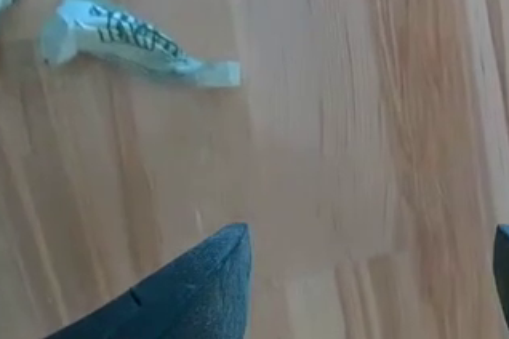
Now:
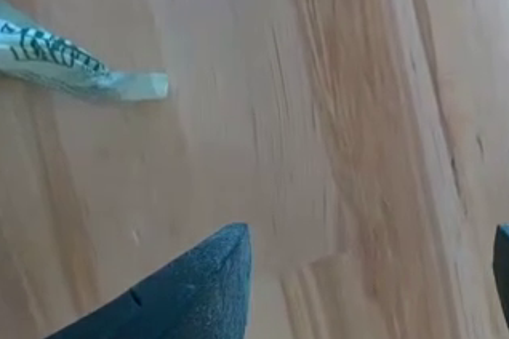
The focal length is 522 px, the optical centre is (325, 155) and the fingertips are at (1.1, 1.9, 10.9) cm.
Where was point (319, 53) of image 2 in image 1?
[389, 52]
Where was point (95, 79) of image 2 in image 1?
[173, 64]
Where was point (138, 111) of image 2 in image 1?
[212, 97]
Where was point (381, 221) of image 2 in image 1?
[440, 221]
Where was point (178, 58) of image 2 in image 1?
[252, 48]
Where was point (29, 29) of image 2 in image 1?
[115, 12]
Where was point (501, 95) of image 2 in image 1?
out of view
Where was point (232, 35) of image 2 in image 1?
[306, 29]
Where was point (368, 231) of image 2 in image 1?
[427, 230]
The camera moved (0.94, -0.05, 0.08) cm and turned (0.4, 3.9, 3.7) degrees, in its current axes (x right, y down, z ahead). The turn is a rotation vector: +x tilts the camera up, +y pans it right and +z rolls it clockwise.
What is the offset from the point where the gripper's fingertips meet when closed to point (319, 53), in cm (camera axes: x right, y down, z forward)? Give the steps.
In image 1: (389, 52)
Lens distortion: small
Without the rotation = (389, 52) rotated by (-0.4, -3.9, -3.7) degrees = (347, 54)
Parallax in x = 347 - 319 = 28 px
Pixels from centre = 347 - 325 = 22 px
Depth = (focal length × move right - pixels from centre × move ahead) / parallax = (522 × 0.94 - 22 × 0.08) / 28 = (490.68 - 1.76) / 28 = 488.92 / 28 = 17.5 cm
Right of the camera = (x - centre x) × depth / focal length = (319 - 325) × 17.5 / 522 = -0.2 cm
Down from the camera = (y - centre y) × depth / focal length = (53 - 155) × 17.5 / 522 = -3.4 cm
Offset = (right, down, depth) - fingertips = (-0.2, -3.4, 17.5) - (1.1, 1.9, 10.9) = (-1.3, -5.3, 6.6) cm
Between the fingers? no
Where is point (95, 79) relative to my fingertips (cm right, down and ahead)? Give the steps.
In image 1: (173, 64)
Lens distortion: small
Without the rotation = (173, 64) rotated by (-0.4, -3.9, -3.7) degrees = (128, 77)
Parallax in x = 128 - 95 = 33 px
Pixels from centre = 128 - 325 = -197 px
Depth = (focal length × move right - pixels from centre × move ahead) / parallax = (522 × 0.94 - (-197) × 0.08) / 33 = (490.68 - (-15.76)) / 33 = 506.44 / 33 = 15.3 cm
Right of the camera = (x - centre x) × depth / focal length = (95 - 325) × 15.3 / 522 = -6.7 cm
Down from the camera = (y - centre y) × depth / focal length = (79 - 155) × 15.3 / 522 = -2.2 cm
Offset = (right, down, depth) - fingertips = (-6.7, -2.2, 15.3) - (1.1, 1.9, 10.9) = (-7.8, -4.1, 4.4) cm
Between the fingers? no
